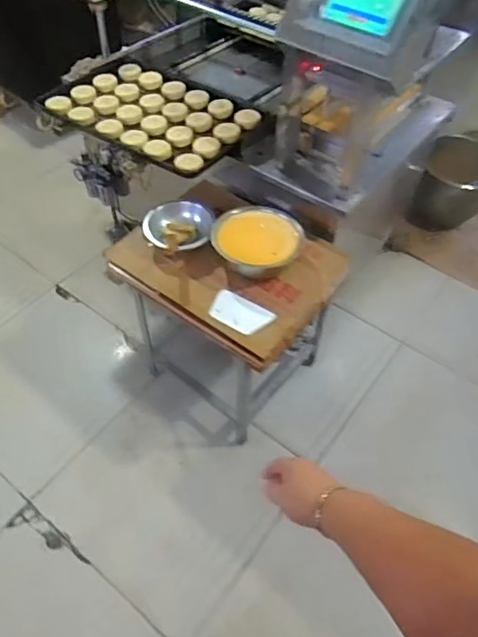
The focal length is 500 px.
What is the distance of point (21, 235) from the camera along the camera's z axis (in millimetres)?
2095

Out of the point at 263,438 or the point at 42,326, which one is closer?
the point at 263,438

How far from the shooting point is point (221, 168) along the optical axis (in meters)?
1.531

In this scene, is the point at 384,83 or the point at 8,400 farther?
the point at 8,400

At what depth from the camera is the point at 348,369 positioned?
5.595 feet

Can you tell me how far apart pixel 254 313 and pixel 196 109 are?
705 mm

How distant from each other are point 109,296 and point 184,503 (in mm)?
1003

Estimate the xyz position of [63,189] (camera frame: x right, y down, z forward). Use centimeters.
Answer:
(-78.4, -57.3, 221.5)

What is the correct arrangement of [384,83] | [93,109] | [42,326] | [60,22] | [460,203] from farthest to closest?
[60,22], [460,203], [42,326], [93,109], [384,83]

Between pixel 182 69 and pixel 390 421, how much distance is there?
140.3 cm

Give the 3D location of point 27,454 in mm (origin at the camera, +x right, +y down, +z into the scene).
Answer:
(-670, 430, 1571)

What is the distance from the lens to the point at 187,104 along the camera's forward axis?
1.511 metres

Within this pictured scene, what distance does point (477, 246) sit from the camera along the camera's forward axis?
7.049ft

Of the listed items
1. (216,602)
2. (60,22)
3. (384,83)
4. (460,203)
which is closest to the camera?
(384,83)

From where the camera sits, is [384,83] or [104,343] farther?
[104,343]

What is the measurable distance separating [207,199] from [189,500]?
0.912m

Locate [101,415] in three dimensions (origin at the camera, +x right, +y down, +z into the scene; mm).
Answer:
(-470, 333, 1702)

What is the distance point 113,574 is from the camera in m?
1.317

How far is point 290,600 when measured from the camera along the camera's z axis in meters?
1.274

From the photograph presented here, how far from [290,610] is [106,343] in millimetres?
1049

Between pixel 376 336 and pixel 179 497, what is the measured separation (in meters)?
0.865

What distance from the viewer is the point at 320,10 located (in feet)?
3.569

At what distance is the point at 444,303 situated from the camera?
2012 mm
